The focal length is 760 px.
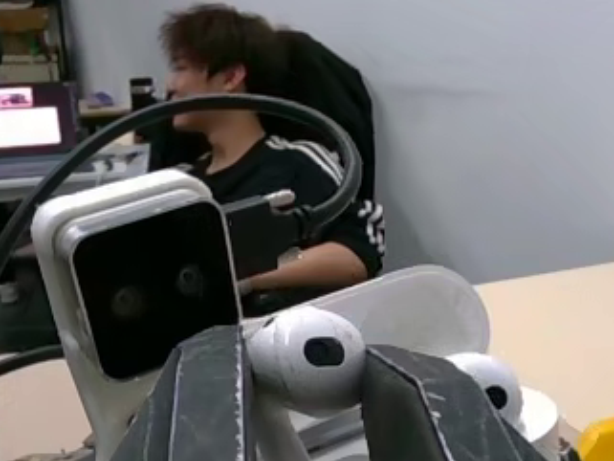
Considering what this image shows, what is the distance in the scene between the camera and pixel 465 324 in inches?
5.18

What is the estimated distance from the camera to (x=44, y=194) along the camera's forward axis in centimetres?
24.4

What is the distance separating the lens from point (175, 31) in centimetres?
131.7

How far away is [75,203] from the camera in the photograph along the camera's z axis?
0.184 meters

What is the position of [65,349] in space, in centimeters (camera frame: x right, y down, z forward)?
(-6.2, 3.1, 19.1)

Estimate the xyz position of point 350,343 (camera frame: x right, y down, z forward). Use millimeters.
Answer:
(6, 14, 95)

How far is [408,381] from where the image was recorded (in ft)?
0.264

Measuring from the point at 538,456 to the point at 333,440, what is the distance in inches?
3.59

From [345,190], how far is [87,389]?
0.101m

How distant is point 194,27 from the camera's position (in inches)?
50.96

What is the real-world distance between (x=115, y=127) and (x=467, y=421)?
8.30 inches

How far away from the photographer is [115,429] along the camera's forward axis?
0.622 feet

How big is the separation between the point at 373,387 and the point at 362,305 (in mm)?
35

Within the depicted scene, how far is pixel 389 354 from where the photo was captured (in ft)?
0.299

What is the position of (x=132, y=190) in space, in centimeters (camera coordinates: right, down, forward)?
(-4.3, -1.0, 18.8)

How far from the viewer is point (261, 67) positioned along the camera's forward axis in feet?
4.343

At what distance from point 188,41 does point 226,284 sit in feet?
3.804
